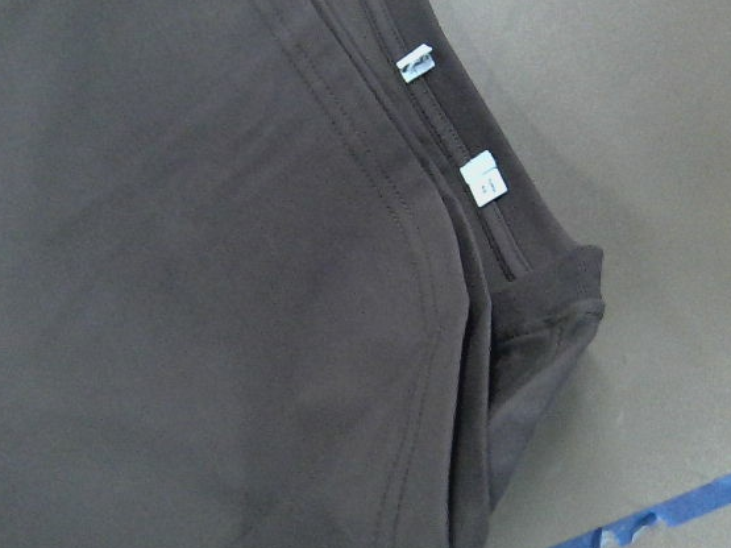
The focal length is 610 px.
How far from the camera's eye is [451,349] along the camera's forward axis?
21.8cm

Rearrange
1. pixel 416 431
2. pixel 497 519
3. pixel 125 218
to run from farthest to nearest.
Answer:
pixel 125 218, pixel 497 519, pixel 416 431

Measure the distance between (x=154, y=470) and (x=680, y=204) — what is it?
237 mm

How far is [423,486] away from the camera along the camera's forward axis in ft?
0.69

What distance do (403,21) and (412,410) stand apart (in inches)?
5.82

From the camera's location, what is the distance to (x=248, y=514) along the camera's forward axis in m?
0.25

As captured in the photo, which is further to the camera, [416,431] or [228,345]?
[228,345]

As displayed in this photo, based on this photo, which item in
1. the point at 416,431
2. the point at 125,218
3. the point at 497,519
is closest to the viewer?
the point at 416,431

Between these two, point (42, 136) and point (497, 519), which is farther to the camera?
point (42, 136)

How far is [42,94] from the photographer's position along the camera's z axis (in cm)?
27.0

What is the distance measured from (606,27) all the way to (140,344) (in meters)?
0.23

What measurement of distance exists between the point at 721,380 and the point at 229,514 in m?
0.20

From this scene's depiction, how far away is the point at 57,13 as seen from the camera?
267 mm

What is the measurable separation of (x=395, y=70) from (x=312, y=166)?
49 millimetres

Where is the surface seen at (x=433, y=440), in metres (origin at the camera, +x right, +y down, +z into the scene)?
(0.023, 0.057, 0.209)

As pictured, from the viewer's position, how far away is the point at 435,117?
9.27 inches

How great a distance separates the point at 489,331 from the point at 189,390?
5.18 inches

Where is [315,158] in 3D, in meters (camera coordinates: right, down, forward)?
(-0.020, -0.047, 0.247)

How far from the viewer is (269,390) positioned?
252mm

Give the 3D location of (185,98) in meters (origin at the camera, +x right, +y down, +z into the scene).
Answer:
(-0.077, -0.075, 0.257)

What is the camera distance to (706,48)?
0.22 meters

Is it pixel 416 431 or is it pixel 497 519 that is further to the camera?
pixel 497 519

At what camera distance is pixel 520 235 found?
22.3cm
